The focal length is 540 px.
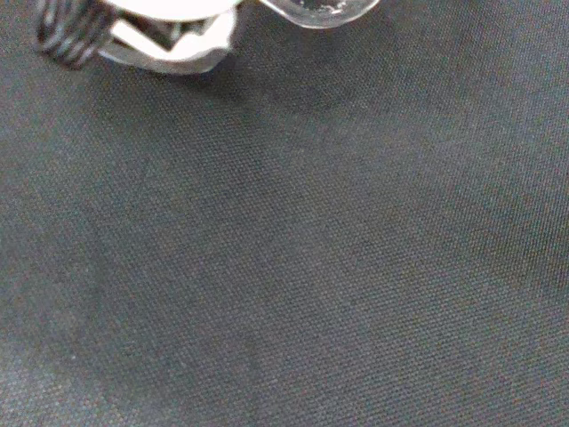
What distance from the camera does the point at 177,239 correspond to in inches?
4.40

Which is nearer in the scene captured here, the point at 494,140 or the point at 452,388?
the point at 452,388

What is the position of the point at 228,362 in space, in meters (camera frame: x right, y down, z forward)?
(-0.011, 0.029, 0.106)

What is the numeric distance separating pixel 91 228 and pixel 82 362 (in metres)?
0.026

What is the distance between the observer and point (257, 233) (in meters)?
0.115

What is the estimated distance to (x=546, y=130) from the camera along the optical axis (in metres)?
0.134

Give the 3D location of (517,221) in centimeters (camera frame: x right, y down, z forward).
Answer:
(5.2, 0.2, 12.4)

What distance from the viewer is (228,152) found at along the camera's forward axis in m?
0.120

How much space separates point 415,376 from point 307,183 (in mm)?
46

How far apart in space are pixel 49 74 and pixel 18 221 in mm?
34

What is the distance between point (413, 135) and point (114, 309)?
77 mm

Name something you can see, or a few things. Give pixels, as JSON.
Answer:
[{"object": "weighing funnel", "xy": [321, 8]}]

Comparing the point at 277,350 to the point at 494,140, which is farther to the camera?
the point at 494,140

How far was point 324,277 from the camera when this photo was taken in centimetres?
11.4

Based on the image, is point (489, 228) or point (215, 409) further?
point (489, 228)

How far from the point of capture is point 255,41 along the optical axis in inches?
5.13

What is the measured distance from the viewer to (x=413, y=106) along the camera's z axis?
0.131 meters

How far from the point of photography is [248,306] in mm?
110
